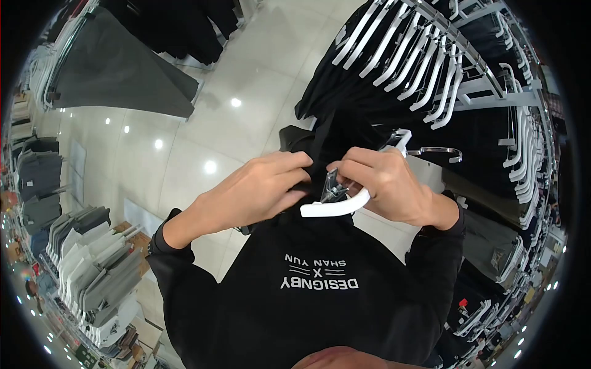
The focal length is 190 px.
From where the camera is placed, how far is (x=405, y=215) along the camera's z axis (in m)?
0.183

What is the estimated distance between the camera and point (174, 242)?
26.0cm

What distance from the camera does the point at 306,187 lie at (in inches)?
10.58

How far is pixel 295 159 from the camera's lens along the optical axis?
214mm

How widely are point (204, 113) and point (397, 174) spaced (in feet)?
5.253

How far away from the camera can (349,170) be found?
19.4 cm

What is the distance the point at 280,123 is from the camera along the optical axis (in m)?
1.397

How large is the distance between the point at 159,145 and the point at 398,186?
1.741 metres

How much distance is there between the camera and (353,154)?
0.205 metres

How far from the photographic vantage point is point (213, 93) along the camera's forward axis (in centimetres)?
137.2

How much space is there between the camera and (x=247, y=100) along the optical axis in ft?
4.593

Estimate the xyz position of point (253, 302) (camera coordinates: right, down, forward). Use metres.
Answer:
(-0.044, 0.160, 0.227)

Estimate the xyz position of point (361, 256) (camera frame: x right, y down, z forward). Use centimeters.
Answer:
(13.7, 12.1, 30.1)

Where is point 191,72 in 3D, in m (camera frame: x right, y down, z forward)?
(-0.857, -1.062, 1.325)
